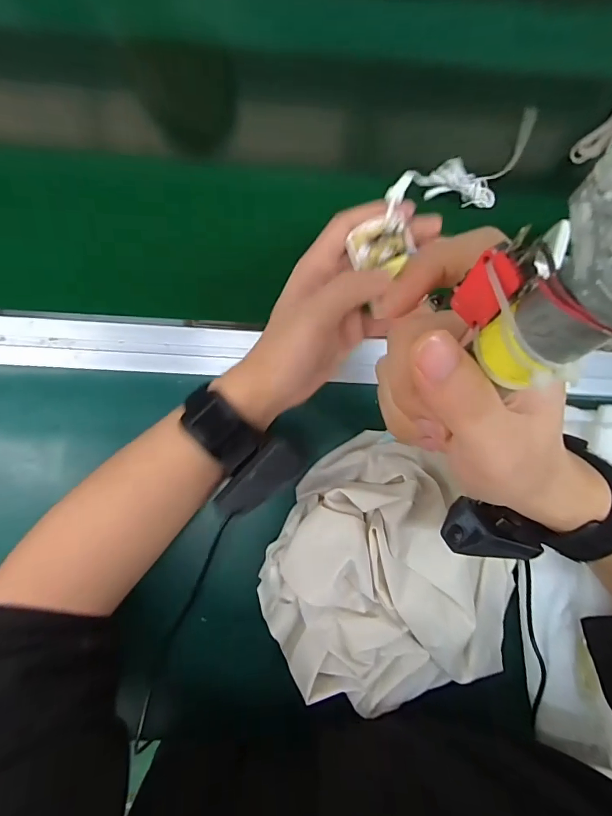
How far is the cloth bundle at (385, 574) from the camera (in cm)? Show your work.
Edge pixels: (378, 431), (378, 716)
Physical size ~ 22.4 cm
Size in the image = 716 - 431 = 285 px
Focal length ~ 430 px
Distance = focal length * physical size / size in the image = 430 * 22.4 / 285 = 33.8 cm
